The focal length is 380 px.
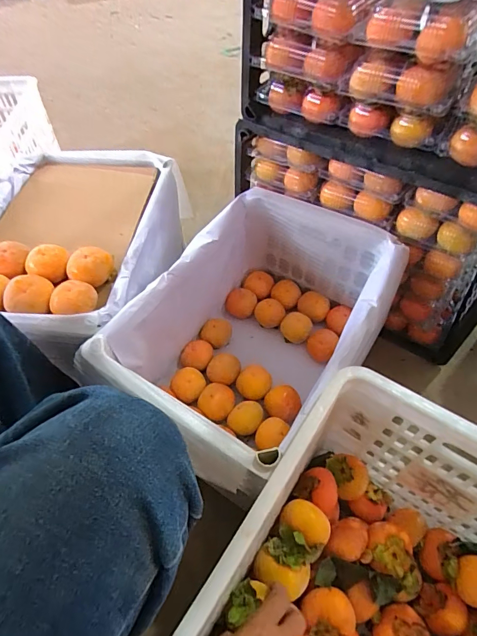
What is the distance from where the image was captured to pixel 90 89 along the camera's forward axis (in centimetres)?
137.7

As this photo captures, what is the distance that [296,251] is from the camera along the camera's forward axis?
0.71 metres

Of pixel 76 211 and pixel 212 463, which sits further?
pixel 76 211

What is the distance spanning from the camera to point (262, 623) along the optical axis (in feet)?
1.20

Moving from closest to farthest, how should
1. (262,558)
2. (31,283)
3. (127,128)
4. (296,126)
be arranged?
1. (262,558)
2. (31,283)
3. (296,126)
4. (127,128)

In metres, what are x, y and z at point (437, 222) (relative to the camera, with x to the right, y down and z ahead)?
(0.300, -0.145, 0.581)

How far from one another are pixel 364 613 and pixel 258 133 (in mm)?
699

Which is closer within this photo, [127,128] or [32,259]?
[32,259]

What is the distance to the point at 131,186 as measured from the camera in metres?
0.70

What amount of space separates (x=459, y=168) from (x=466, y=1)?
20.4 centimetres

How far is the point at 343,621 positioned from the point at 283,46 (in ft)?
2.44

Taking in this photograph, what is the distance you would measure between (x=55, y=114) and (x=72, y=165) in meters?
0.81

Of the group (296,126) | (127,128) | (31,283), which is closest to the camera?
(31,283)

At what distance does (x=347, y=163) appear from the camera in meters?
0.59

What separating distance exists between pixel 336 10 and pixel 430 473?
602 millimetres

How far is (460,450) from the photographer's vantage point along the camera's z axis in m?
0.41

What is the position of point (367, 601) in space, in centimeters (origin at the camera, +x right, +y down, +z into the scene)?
(15.6, 34.4, 46.6)

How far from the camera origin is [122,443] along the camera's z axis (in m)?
0.25

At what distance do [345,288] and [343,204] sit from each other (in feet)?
0.49

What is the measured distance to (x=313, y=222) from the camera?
25.17 inches

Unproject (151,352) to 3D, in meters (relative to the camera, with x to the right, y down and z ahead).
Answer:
(-0.133, 0.052, 0.585)

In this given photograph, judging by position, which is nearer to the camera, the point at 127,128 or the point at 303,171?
the point at 303,171

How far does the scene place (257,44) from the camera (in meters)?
0.59
